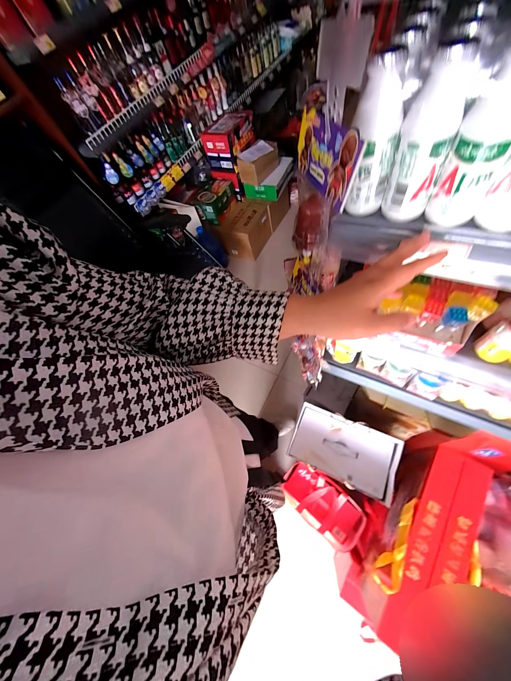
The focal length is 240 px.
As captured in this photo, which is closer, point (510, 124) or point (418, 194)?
point (510, 124)

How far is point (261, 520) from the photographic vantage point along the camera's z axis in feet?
1.006

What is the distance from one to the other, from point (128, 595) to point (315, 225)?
377mm

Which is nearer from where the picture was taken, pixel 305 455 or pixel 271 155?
pixel 305 455

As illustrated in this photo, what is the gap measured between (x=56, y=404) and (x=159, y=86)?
7.118 ft

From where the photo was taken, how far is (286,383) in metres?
1.396

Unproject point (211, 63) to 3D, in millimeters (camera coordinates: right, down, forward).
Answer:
(-305, -1939, 1664)

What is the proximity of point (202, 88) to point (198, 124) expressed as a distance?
10.41 inches

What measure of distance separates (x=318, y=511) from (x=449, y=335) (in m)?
0.864

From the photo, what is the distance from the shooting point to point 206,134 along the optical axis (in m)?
1.651

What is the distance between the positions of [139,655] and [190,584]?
0.123 ft

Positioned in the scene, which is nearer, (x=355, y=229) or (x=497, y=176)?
(x=497, y=176)

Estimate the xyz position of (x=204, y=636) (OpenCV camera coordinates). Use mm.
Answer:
(-30, 176, 141)

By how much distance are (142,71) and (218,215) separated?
877mm

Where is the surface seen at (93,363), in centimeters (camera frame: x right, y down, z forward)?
(-12.3, 1.8, 18.1)

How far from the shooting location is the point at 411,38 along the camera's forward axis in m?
0.220

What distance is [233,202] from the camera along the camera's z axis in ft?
5.989

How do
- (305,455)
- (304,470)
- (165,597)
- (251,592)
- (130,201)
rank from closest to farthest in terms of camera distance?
1. (165,597)
2. (251,592)
3. (305,455)
4. (304,470)
5. (130,201)

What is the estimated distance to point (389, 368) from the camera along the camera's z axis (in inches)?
25.15

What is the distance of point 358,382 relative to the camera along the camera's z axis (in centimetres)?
71.4

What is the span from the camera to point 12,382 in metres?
0.142

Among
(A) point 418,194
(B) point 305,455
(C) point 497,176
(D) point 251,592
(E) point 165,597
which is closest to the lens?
(E) point 165,597

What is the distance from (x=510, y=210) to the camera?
25.0cm
